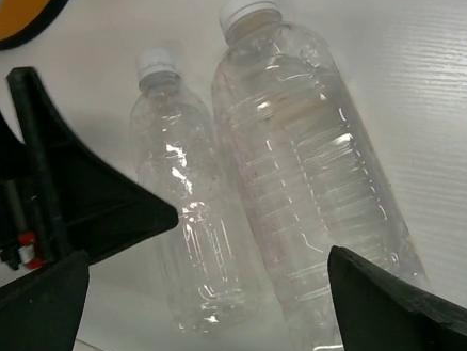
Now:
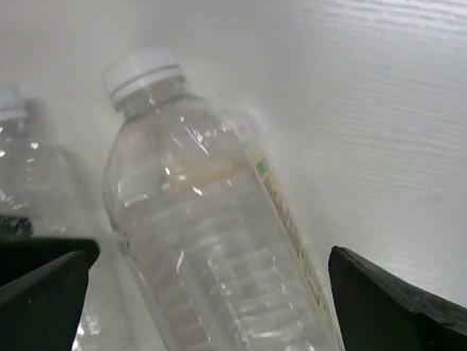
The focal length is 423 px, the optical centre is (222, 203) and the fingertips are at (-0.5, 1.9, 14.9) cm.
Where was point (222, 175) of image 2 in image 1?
[308, 79]
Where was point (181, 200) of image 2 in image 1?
[272, 100]
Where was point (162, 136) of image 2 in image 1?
[259, 52]
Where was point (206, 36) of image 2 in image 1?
out of view
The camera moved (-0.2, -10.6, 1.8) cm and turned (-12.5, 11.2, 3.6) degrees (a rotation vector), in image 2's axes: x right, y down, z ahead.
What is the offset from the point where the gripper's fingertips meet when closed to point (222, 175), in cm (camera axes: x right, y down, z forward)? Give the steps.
Match in image 1: (308, 79)
Lens distortion: small
Without the rotation = (308, 79) rotated by (12.5, -11.2, -3.6) degrees = (216, -29)
Shift in y = -29 - 175 = -204 px
Pixels from centre = -29 - 203 = -232 px
Depth = (focal length * move down - pixels from centre * move ahead) / shift = (423 * (-10.6) - (-232) * 1.8) / (-204) = (-4483.8 - (-417.6)) / (-204) = -4066.2 / (-204) = 19.9 cm
Right of the camera = (x - centre x) * depth / focal length = (222 - 222) * 19.9 / 423 = 0.0 cm
Down from the camera = (y - centre y) * depth / focal length = (175 - 203) * 19.9 / 423 = -1.3 cm
From the fingertips = (right, down, depth) - fingertips = (0.0, -1.3, 19.9) - (-0.5, 1.9, 14.9) = (0.5, -3.2, 5.0) cm
Between the fingers? no
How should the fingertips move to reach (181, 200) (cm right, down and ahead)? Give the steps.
Match in image 1: (272, 100)
Lens distortion: small
Without the rotation = (272, 100) rotated by (12.5, -11.2, -3.6) degrees = (179, -5)
Shift in y = -5 - 200 = -205 px
Pixels from centre = -5 - 203 = -208 px
Depth = (focal length * move down - pixels from centre * move ahead) / shift = (423 * (-10.6) - (-208) * 1.8) / (-205) = (-4483.8 - (-374.4)) / (-205) = -4109.4 / (-205) = 20.0 cm
Right of the camera = (x - centre x) * depth / focal length = (181 - 222) * 20.0 / 423 = -1.9 cm
Down from the camera = (y - centre y) * depth / focal length = (200 - 203) * 20.0 / 423 = -0.1 cm
From the fingertips = (right, down, depth) - fingertips = (-1.9, -0.1, 20.0) - (-0.5, 1.9, 14.9) = (-1.4, -2.0, 5.1) cm
Between the fingers? no
